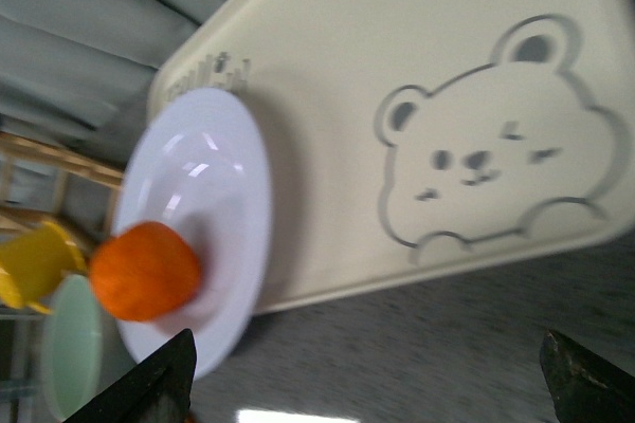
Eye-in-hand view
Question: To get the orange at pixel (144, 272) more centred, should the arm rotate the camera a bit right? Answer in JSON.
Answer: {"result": "no"}

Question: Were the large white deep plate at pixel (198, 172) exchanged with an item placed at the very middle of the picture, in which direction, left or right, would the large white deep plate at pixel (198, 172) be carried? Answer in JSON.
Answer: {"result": "right"}

